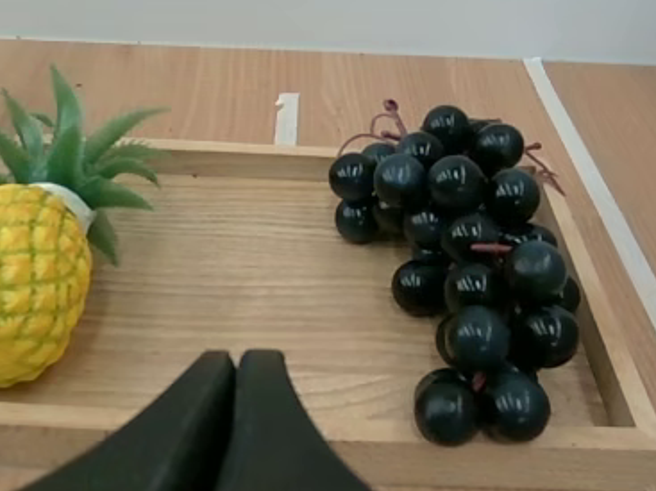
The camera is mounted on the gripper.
The point at [38, 174] sits 260 mm from the camera.
As for the point at [38, 20] and the point at [6, 345], the farther away is the point at [38, 20].
A straight line from the point at [6, 345] to the point at [38, 20] would be 310 mm long.
From the viewpoint of this photo, the point at [92, 375] is 249 mm away.
The distance between the lens and the point at [40, 138] is 270 mm.
Comparing the point at [597, 449] and the point at [251, 306], the smaller distance from the camera belongs to the point at [597, 449].
As the crow flies, the point at [92, 375] to the point at [251, 306] is 65 mm.
